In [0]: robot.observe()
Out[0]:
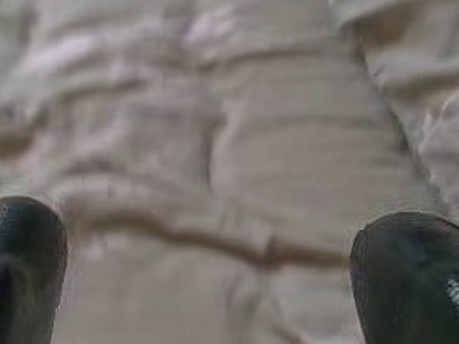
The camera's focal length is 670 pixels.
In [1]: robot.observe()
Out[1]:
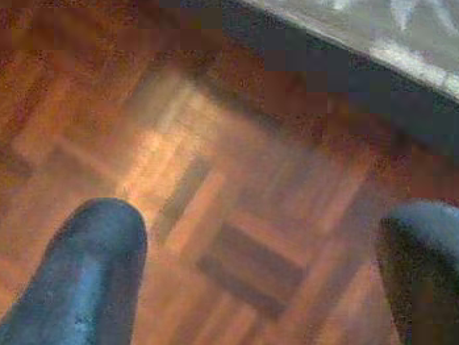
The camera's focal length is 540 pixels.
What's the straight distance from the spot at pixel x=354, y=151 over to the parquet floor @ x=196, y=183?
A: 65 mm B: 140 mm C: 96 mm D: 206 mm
D
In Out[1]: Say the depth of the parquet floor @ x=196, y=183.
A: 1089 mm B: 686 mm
B
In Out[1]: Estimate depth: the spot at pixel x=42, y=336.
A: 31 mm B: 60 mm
B
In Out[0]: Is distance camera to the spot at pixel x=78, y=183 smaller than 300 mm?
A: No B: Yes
A
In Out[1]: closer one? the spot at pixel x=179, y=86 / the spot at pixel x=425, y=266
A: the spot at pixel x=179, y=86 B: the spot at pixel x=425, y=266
B
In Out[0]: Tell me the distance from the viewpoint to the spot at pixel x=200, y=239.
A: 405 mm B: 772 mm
A
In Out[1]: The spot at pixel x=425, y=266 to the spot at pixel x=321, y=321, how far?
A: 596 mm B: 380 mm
A
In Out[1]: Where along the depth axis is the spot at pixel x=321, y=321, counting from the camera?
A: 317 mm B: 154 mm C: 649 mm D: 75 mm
C
